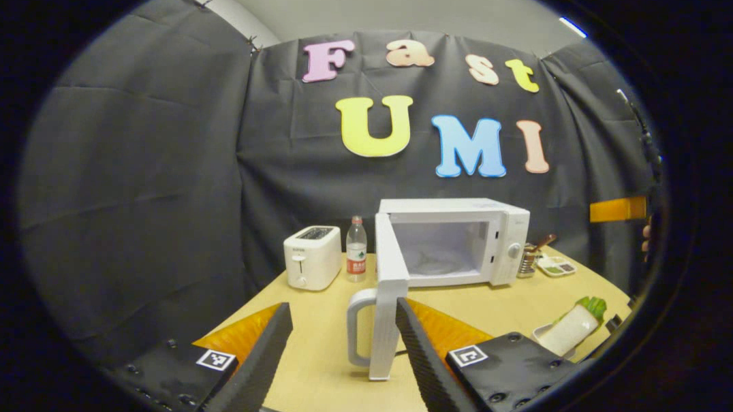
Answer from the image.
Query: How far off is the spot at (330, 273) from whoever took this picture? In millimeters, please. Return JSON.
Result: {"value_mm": 667}
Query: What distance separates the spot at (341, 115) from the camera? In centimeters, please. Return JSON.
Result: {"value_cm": 91.1}
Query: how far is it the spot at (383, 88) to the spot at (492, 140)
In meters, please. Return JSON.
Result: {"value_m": 0.602}
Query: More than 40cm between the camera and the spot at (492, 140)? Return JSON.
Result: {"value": true}
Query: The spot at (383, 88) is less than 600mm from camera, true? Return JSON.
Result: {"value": false}
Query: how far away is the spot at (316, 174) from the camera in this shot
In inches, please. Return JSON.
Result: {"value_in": 36.4}
